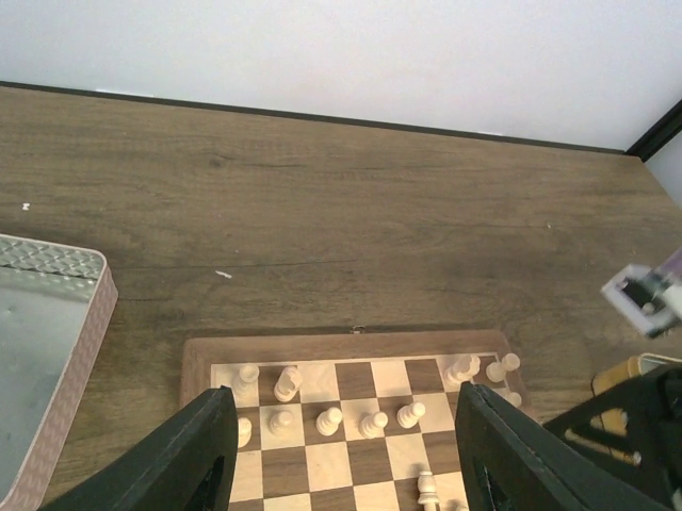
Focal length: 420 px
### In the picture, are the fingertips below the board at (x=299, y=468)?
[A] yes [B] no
B

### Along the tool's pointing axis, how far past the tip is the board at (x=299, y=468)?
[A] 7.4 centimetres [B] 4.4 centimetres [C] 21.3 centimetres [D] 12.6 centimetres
D

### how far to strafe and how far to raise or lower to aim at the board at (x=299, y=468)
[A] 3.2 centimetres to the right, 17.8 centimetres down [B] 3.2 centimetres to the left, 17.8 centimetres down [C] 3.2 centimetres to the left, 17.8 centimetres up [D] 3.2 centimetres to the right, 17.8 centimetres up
B

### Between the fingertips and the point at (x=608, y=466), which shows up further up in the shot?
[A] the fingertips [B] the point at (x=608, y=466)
A

